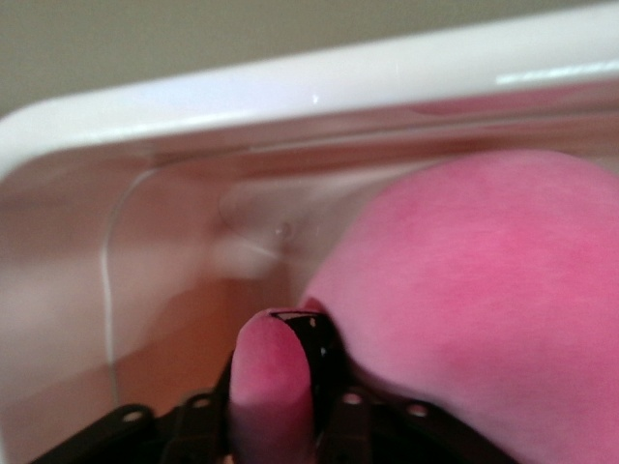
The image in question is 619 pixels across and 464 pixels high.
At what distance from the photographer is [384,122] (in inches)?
3.64

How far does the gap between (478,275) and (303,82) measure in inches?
3.25

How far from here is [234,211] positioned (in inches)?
8.97

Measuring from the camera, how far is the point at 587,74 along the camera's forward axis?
0.062m

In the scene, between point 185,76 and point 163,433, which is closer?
point 185,76

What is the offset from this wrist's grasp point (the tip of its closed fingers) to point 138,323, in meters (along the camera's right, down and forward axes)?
(-0.069, -0.018, 0.008)

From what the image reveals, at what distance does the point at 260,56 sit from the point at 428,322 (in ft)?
0.572

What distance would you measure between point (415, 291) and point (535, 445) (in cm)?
5.2

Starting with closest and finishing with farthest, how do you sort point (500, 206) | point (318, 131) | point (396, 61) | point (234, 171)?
point (396, 61), point (318, 131), point (500, 206), point (234, 171)

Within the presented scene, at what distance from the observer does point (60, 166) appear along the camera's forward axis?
104mm

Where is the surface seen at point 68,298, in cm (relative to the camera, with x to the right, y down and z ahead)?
(-8.9, 2.4, 13.6)

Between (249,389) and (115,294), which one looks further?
(115,294)

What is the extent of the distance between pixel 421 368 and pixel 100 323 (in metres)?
0.125

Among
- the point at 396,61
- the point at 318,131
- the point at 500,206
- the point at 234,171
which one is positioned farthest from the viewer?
the point at 234,171

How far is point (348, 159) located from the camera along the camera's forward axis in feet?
0.685

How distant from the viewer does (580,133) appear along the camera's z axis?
0.171 metres

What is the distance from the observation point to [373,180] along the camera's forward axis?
0.211 metres

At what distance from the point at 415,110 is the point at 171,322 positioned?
167 mm

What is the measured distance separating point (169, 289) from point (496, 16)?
214mm

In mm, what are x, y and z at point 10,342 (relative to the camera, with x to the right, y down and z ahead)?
(-94, 34, 115)

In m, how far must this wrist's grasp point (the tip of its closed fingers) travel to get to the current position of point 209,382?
0.077

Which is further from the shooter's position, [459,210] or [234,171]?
[234,171]

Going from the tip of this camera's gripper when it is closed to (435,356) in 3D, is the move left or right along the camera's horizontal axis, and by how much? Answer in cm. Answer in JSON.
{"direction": "right", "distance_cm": 4.9}

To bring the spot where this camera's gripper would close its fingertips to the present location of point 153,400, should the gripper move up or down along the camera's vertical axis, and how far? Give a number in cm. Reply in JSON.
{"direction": "down", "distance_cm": 2.0}

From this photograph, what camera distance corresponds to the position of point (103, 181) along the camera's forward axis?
5.53 inches

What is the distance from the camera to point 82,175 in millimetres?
123

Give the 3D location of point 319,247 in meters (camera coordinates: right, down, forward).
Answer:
(0.005, 0.009, 0.227)
